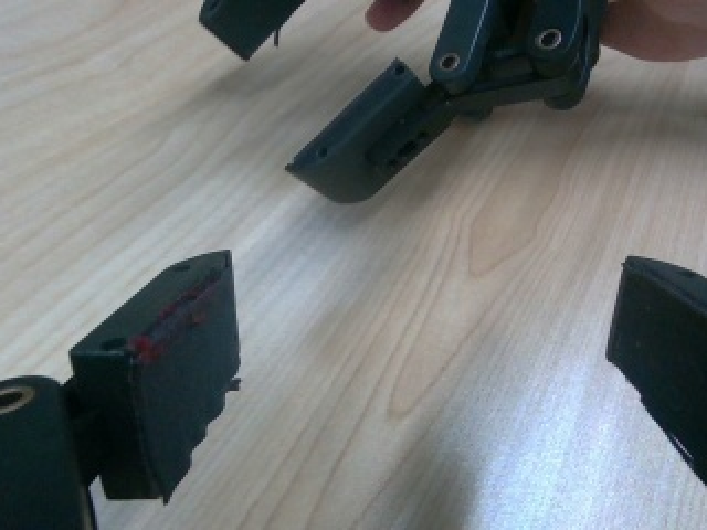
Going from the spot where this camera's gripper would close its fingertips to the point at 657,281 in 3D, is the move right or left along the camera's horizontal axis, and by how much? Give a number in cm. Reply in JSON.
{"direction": "right", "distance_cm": 3.8}

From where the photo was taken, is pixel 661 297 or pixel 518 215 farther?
pixel 518 215

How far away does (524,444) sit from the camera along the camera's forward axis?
0.434ft

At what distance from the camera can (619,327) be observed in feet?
0.303

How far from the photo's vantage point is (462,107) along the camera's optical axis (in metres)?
0.118

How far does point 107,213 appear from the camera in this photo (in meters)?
0.169

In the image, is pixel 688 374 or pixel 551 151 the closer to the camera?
pixel 688 374

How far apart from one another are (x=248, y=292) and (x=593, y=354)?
11.3cm

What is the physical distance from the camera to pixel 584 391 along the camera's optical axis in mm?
143

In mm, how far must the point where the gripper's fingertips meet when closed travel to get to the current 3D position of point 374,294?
46

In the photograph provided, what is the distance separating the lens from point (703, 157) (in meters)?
0.220

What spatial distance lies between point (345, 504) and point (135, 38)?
226 millimetres

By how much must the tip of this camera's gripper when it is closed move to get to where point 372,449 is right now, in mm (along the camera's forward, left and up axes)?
(16, 11, -42)

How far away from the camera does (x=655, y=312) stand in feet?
0.269

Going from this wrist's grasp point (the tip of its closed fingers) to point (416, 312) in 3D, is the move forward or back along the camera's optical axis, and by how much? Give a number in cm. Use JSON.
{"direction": "forward", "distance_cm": 4.3}

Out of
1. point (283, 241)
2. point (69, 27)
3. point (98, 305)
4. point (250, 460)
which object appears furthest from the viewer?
point (69, 27)

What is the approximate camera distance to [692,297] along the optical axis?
0.245 feet

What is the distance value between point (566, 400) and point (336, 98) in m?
0.158

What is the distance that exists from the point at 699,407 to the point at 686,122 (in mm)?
223

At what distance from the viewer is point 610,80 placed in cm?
25.3

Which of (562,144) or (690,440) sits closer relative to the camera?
(690,440)

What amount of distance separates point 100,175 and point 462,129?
0.149 m

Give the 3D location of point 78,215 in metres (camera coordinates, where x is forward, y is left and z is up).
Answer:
(0.167, 0.093, 0.017)

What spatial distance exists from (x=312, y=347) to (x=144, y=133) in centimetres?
11.5

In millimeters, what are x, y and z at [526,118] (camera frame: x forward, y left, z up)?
(225, -83, 70)

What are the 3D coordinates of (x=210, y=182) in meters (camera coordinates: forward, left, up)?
(0.181, 0.053, 0.031)

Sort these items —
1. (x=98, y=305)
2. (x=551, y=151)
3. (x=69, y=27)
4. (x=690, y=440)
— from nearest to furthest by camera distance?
(x=690, y=440)
(x=98, y=305)
(x=551, y=151)
(x=69, y=27)
